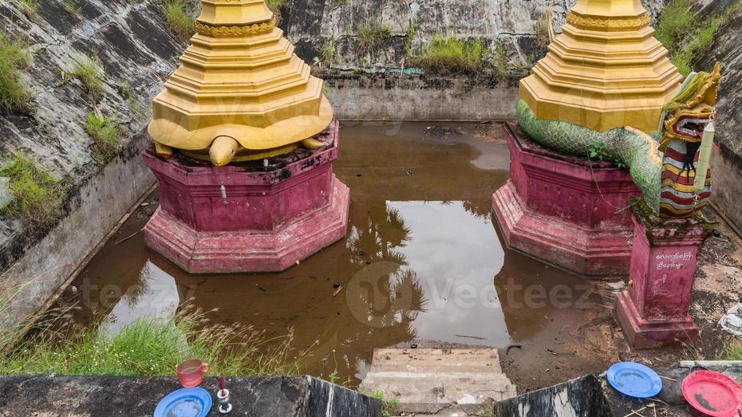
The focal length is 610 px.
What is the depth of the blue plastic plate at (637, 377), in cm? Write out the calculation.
Opposite edges: (606, 371), (661, 389)
Physical size ~ 28.8 cm
Size in pixels = sqrt((661 - 606)**2 + (389 - 371)**2) = 58 px
Depth = focal length * physical size / size in pixels = 610 * 28.8 / 58 = 302.9 cm
